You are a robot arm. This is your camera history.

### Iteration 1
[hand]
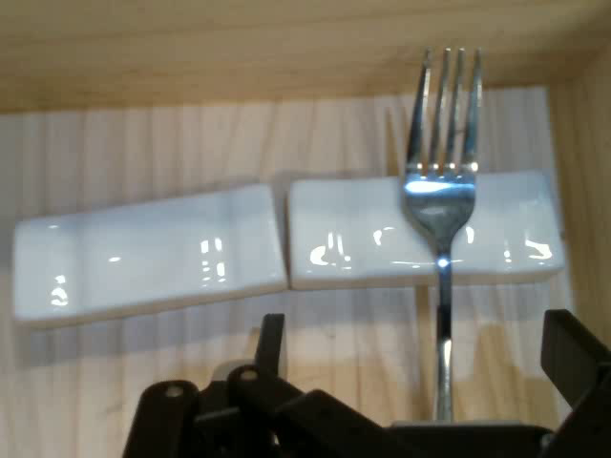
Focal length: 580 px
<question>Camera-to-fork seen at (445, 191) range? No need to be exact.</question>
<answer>Around 235 mm</answer>

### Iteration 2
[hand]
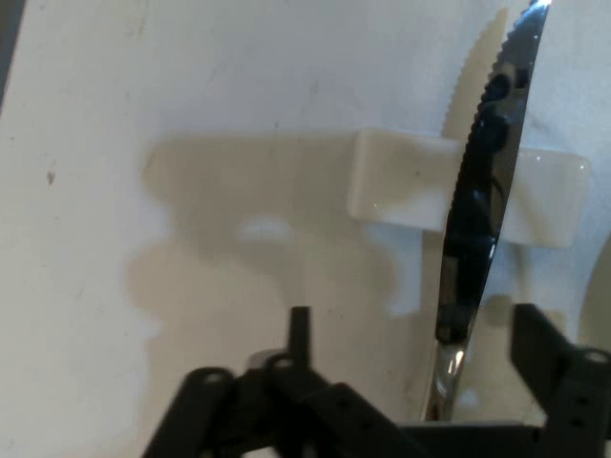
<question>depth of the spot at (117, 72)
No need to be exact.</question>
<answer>Around 216 mm</answer>
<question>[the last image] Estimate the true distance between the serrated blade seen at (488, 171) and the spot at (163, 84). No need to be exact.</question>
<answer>Around 120 mm</answer>

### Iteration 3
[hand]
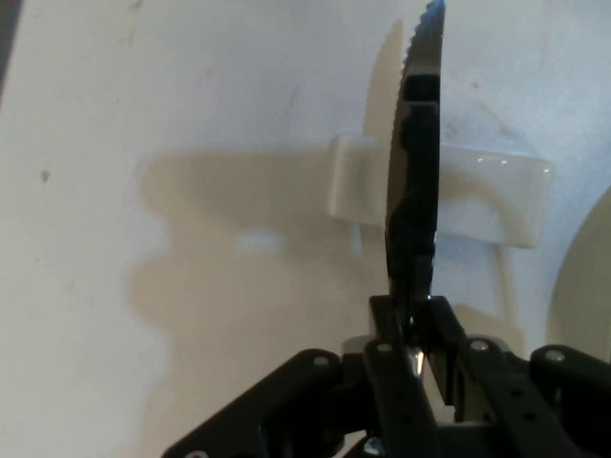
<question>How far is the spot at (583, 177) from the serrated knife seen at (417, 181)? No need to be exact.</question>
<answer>Around 87 mm</answer>

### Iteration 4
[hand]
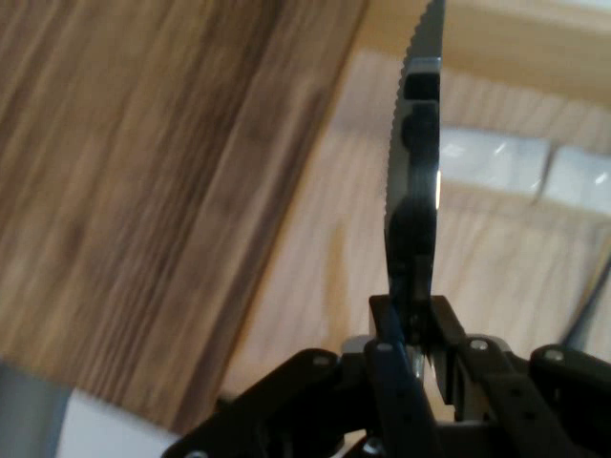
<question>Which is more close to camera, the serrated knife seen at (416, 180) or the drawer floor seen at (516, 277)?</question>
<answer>The serrated knife</answer>
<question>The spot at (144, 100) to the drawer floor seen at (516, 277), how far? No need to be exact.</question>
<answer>Around 300 mm</answer>
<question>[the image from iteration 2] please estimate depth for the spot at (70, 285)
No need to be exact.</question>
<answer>Around 231 mm</answer>

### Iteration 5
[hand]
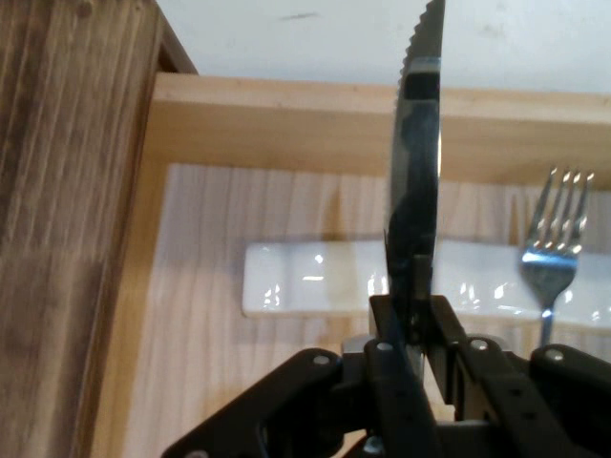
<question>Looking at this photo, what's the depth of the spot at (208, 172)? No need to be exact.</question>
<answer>Around 394 mm</answer>
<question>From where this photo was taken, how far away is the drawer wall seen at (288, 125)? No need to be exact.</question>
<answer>Around 323 mm</answer>

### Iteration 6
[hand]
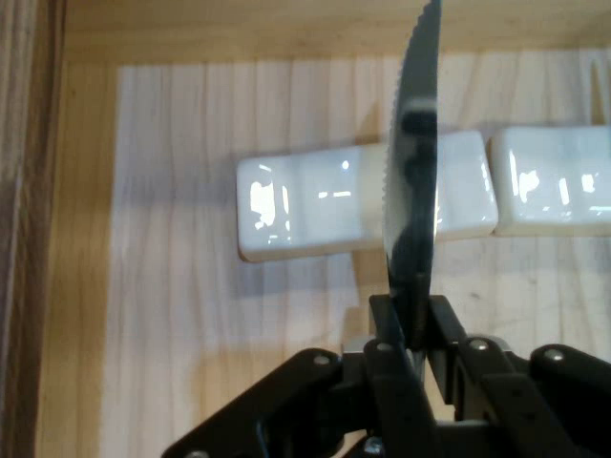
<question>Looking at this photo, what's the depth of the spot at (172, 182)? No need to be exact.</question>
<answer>Around 282 mm</answer>
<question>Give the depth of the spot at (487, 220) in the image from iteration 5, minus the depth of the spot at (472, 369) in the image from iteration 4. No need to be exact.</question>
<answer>238 mm</answer>
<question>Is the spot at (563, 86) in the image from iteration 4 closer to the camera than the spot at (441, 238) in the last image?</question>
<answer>No</answer>
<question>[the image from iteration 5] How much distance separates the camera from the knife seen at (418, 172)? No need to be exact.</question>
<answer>Around 154 mm</answer>
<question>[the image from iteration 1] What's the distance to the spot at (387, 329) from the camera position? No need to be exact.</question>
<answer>Around 252 mm</answer>
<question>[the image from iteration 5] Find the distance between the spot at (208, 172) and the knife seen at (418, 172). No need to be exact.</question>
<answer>Around 260 mm</answer>
